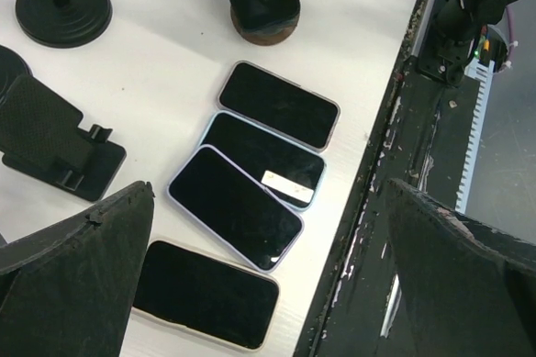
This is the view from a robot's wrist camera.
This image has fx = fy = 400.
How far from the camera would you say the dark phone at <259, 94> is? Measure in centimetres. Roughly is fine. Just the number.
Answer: 50
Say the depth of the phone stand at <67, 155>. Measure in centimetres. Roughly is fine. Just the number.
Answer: 38
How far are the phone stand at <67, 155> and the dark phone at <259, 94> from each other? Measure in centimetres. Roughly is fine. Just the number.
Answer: 23
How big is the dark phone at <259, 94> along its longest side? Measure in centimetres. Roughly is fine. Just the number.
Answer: 15
